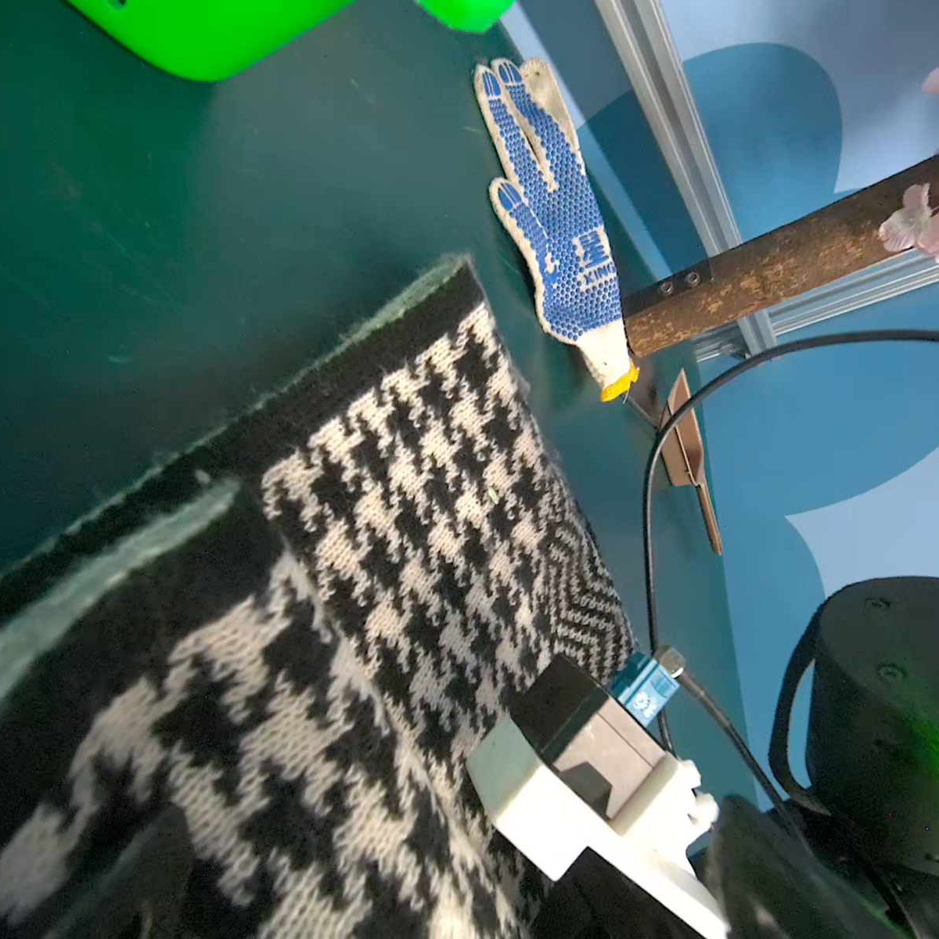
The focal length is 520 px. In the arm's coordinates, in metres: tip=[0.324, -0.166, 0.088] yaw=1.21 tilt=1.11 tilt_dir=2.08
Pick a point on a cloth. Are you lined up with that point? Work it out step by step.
Cloth: pixel (399, 503)
Going straight down, the gripper lands at: (229, 758)
Offset right in the picture ~ 0.042 m
Offset up in the picture ~ 0.072 m
Picture right, in the arm's axes = (cos(yaw), sin(yaw)) = (cos(1.21), sin(1.21)) = (0.353, 0.936)
Picture up, in the arm's axes = (-sin(yaw), cos(yaw)) = (-0.936, 0.353)
Move = offset right * picture right + offset up * picture up = 0.042 * (0.353, 0.936) + 0.072 * (-0.936, 0.353) = (-0.053, 0.065) m
New position = tip + move = (0.324, -0.166) + (-0.053, 0.065) = (0.271, -0.101) m
Distance to move = sqrt((-0.053)**2 + 0.065**2) = 0.084 m
Lined up (within 0.02 m)? 0.084 >= 0.02, so no
